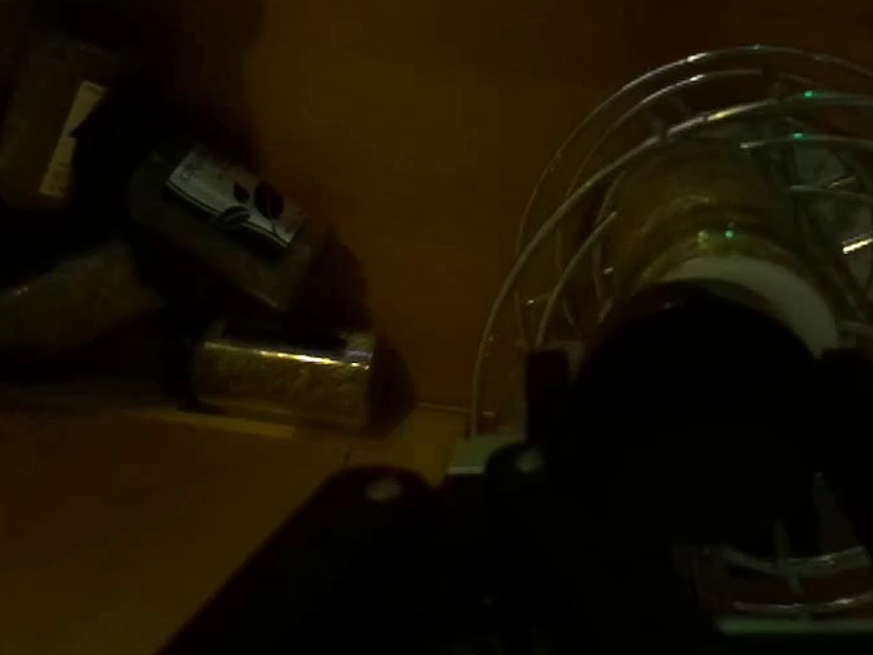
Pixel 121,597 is 0.139 metres above the work surface.
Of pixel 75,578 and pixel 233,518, pixel 233,518 is lower.
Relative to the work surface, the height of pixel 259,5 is 0.000 metres.
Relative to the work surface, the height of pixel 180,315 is 0.022 metres.
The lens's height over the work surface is 0.394 metres.
